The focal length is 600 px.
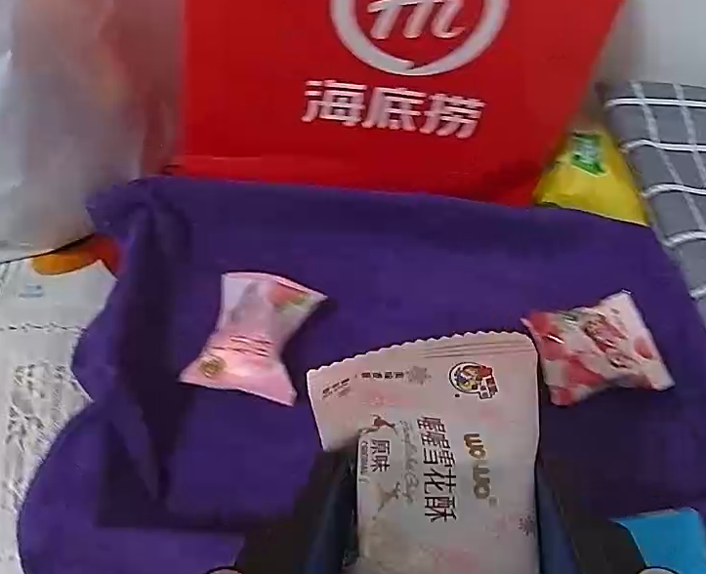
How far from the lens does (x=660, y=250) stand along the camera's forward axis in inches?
14.29

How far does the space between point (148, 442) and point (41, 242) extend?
14.8 cm

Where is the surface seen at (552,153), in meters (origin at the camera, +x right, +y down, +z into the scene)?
(0.124, -0.085, 0.358)

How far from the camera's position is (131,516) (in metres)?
0.209

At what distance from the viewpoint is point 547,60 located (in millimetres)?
296

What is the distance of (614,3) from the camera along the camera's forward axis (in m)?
0.272

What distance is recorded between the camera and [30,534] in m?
0.193

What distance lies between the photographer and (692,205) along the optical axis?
1.217 feet

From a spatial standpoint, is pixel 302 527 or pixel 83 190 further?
pixel 83 190

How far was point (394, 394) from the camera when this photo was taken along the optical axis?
119mm

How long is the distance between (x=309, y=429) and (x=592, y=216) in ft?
0.766

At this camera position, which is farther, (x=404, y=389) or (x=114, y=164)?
(x=114, y=164)

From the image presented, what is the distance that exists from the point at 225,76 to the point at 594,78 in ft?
0.990

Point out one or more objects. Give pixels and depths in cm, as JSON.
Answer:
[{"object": "pale pink snack packet", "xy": [439, 500], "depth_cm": 10.2}, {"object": "purple cloth", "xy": [410, 266], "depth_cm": 35.4}, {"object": "red paper bag", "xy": [410, 12], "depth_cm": 26.9}]

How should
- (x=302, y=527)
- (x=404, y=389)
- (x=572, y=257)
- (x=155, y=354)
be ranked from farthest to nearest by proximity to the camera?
(x=572, y=257), (x=155, y=354), (x=404, y=389), (x=302, y=527)

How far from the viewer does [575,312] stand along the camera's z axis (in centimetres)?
33.7

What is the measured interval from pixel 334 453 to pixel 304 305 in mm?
184

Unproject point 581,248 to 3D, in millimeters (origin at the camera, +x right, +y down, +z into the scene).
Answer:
(147, -26, 370)
